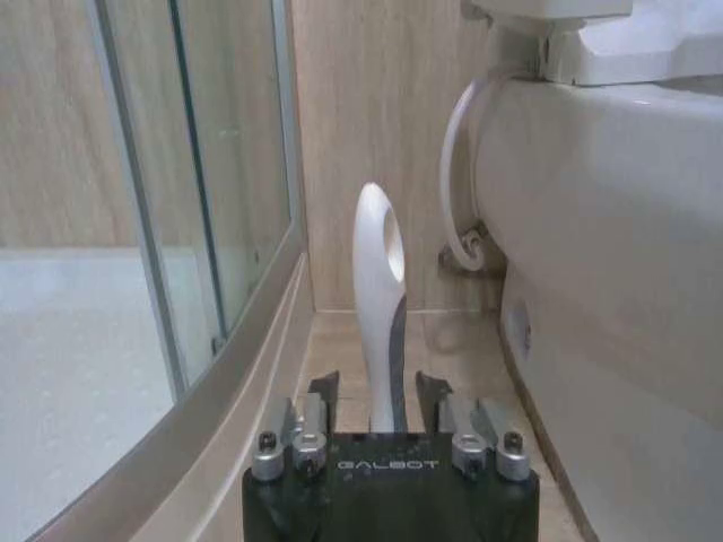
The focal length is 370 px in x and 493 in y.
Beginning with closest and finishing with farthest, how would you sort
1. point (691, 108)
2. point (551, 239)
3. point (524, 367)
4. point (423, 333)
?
point (691, 108), point (551, 239), point (524, 367), point (423, 333)

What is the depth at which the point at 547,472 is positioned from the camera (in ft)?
1.917

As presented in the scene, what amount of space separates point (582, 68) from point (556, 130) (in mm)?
52

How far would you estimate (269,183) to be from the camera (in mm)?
665

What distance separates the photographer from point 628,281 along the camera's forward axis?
0.354 m

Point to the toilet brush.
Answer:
(380, 312)

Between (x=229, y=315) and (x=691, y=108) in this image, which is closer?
(x=691, y=108)

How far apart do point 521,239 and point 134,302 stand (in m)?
0.760

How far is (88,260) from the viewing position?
864mm

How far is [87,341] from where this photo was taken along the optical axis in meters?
0.691

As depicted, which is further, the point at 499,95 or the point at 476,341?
the point at 476,341

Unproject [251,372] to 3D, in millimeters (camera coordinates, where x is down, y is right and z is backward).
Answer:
(102, -164, -535)

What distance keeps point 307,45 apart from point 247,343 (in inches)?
18.35

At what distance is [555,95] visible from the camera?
1.345ft

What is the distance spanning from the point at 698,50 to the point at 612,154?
16.9cm

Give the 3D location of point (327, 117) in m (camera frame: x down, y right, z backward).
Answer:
(-0.249, -0.076, -0.759)

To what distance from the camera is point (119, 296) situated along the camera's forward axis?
78.9cm

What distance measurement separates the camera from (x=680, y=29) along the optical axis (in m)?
0.383
